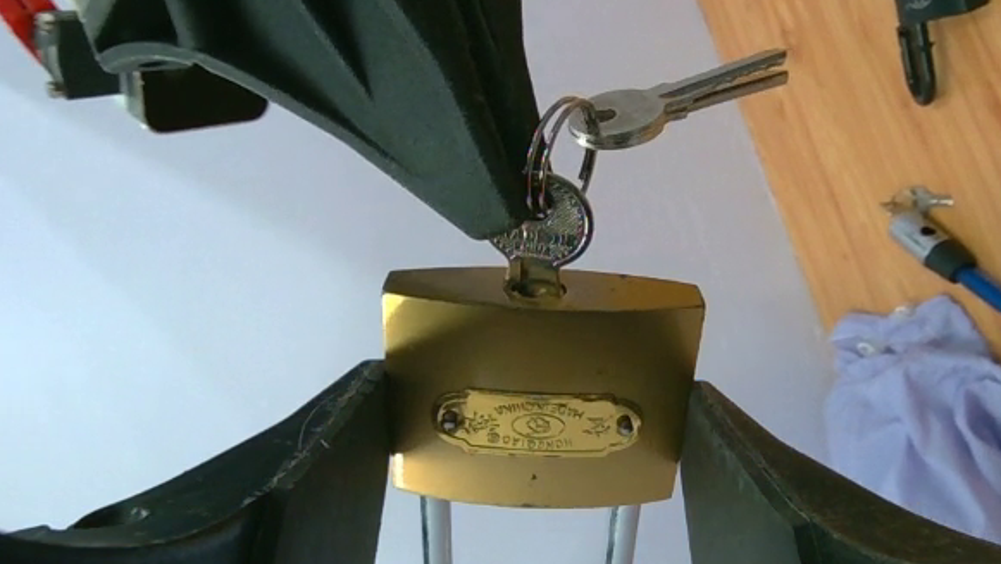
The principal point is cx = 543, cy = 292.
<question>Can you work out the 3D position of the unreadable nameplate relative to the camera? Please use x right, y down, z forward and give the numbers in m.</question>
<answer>[-0.010, 0.023, 0.134]</answer>
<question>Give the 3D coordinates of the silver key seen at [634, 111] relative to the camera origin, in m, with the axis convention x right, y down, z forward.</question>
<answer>[0.016, -0.032, 0.133]</answer>
